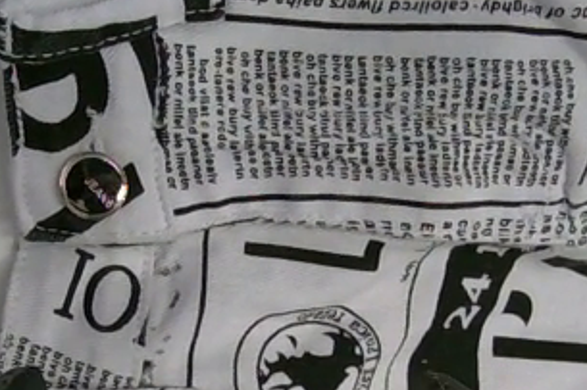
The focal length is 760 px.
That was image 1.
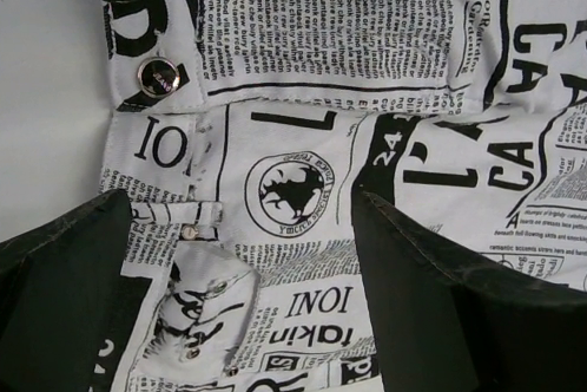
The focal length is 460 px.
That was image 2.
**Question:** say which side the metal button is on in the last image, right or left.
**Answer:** left

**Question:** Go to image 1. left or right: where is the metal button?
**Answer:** left

